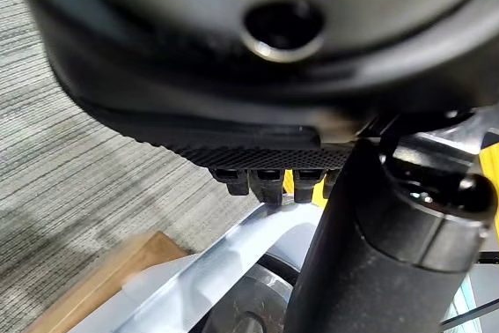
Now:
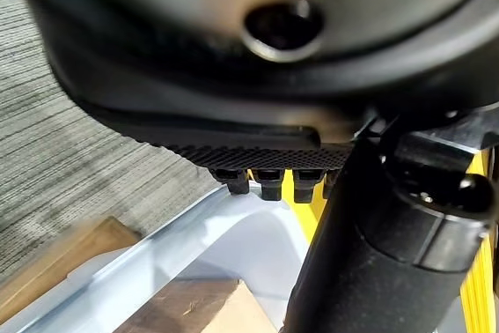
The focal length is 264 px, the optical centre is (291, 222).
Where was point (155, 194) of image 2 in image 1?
[195, 208]
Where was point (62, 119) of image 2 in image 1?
[112, 144]
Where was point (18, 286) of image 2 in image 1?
[79, 298]
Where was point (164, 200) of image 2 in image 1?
[202, 214]
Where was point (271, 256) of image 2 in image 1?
hidden
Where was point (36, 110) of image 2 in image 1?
[90, 137]
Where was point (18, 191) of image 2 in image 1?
[76, 211]
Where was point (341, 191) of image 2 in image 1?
on the gripper
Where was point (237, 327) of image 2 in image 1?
out of view
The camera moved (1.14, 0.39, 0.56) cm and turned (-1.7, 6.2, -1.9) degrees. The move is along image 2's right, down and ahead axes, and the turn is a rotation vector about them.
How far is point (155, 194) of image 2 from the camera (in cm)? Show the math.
Match in image 1: (195, 208)
Lens distortion: small
With the camera's turn undone = (195, 208) rotated by (1.7, -6.2, 1.9) degrees = (162, 195)
Shift in x = 162 - 155 = 7 px, too small to triangulate
Depth ~ 60.5 cm
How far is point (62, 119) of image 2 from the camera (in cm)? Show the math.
Match in image 1: (112, 144)
Lens distortion: small
With the camera's turn undone = (112, 144) rotated by (1.7, -6.2, 1.9) degrees = (68, 121)
Shift in x = 68 - 62 = 6 px, too small to triangulate
Depth ~ 48.0 cm
